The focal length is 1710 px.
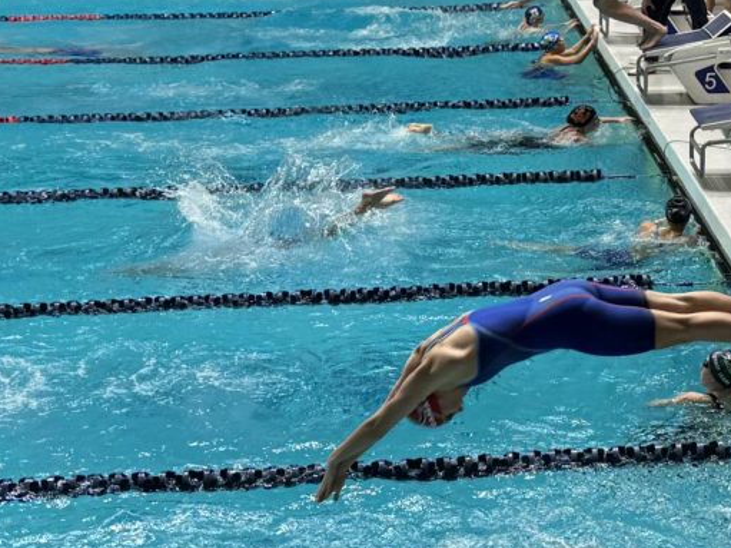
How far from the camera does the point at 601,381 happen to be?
7.56m

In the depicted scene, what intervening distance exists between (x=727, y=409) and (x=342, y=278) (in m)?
2.69

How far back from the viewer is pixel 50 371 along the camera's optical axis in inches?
314

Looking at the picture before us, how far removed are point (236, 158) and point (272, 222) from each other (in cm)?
159

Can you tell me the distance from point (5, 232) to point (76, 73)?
434 centimetres

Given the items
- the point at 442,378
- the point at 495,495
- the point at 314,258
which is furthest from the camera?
the point at 314,258

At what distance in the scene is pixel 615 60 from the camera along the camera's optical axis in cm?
1291

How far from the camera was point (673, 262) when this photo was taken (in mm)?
8596

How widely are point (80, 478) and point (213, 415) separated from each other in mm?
814

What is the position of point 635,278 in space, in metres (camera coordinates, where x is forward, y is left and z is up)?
(8.33, -1.32, -0.02)

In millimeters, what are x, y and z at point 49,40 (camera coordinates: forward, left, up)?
(15605, 2803, 2086)

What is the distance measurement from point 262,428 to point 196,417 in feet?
1.07

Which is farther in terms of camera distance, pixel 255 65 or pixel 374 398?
pixel 255 65

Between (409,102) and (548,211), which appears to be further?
(409,102)

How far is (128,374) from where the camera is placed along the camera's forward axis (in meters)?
7.90

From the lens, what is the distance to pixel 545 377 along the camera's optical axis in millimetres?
7679

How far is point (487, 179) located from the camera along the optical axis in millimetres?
10281

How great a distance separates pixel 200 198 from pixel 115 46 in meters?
5.32

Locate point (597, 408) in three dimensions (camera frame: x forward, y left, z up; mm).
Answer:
(7219, -979, -571)

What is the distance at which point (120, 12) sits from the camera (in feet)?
55.8

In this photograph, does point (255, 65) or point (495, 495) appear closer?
point (495, 495)

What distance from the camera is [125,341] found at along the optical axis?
8276 millimetres

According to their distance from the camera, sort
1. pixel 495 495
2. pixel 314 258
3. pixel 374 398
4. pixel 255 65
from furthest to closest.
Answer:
1. pixel 255 65
2. pixel 314 258
3. pixel 374 398
4. pixel 495 495
